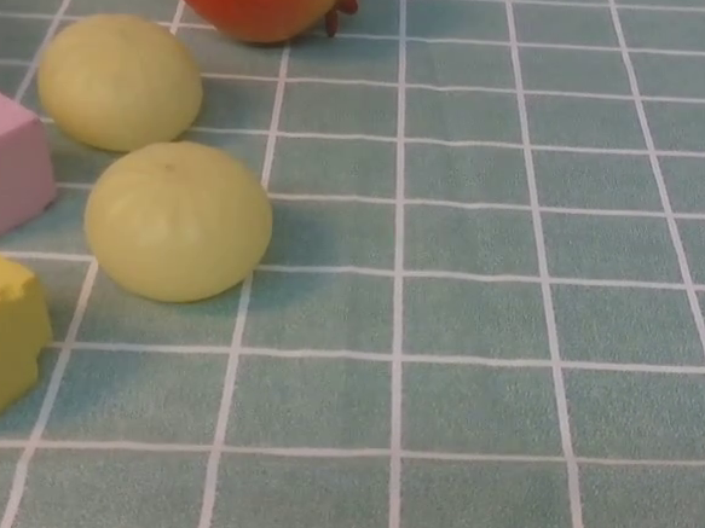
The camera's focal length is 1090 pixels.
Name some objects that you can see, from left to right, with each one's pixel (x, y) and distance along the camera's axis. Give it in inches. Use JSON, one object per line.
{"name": "yellow potato", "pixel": [109, 82], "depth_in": 15.0}
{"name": "yellow potato", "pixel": [184, 221], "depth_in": 12.7}

